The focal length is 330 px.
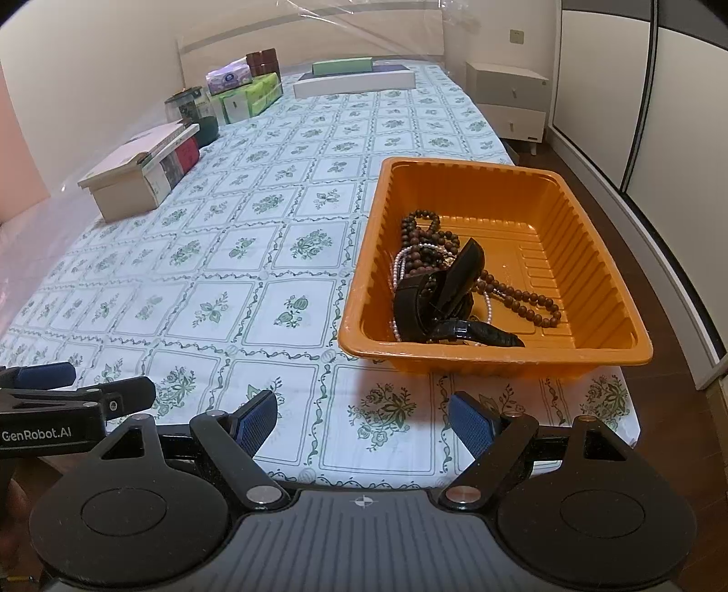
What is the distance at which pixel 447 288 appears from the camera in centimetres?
24.4

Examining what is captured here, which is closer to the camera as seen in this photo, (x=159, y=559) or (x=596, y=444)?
(x=159, y=559)

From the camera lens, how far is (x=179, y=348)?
0.283 metres

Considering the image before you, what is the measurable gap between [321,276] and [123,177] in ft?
1.514

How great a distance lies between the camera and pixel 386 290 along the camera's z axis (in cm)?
26.7

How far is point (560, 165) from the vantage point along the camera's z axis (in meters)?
1.522

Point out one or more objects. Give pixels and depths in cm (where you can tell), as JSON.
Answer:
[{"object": "orange plastic tray", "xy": [591, 273], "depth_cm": 24.2}, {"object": "nightstand", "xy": [509, 101], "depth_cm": 140.2}, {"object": "brown bead necklace", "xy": [523, 301]}, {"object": "pearl strand", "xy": [398, 269]}]

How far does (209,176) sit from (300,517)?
658mm

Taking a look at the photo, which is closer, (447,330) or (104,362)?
(447,330)

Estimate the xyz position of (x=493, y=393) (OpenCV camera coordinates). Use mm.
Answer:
(95, 57, 231)

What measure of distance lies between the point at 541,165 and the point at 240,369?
185.0 cm

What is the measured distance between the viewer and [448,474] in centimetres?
19.4

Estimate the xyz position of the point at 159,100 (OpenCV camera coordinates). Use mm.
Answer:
(-1160, -1228, 1394)

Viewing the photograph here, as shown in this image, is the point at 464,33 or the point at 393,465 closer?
the point at 393,465

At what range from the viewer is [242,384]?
255 millimetres

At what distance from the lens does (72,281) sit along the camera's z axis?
405 millimetres

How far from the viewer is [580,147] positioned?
137.9cm

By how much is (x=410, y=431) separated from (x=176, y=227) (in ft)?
1.466
